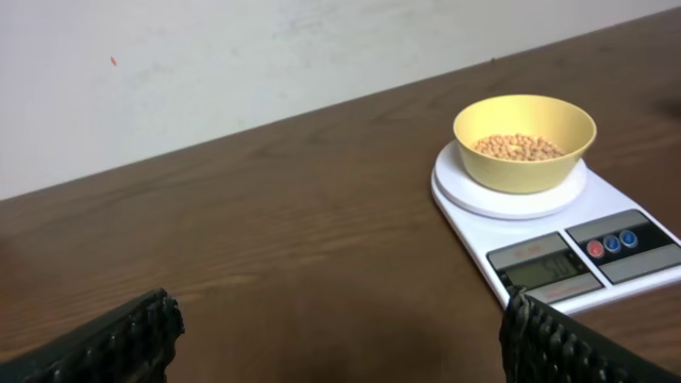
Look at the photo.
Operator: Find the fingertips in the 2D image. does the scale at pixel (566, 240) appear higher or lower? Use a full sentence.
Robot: The scale at pixel (566, 240) is higher in the 2D image.
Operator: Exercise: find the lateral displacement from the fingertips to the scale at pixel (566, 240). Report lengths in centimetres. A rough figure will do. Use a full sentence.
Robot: The left/right displacement of the scale at pixel (566, 240) relative to the tool tip is 19 cm right.
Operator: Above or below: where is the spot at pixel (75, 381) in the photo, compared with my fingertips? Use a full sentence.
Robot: The spot at pixel (75, 381) appears below the fingertips in the photo.
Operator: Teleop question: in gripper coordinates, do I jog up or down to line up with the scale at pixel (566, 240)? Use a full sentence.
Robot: In the tool frame, pointing straight at the scale at pixel (566, 240) requires the gripper to move down.
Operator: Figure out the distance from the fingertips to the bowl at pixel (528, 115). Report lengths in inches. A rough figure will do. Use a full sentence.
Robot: Right now, the bowl at pixel (528, 115) is 14 in from the gripper tips.
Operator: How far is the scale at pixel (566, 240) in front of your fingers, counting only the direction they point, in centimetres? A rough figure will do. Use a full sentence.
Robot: To be level with the scale at pixel (566, 240), the gripper must still advance 17 cm.
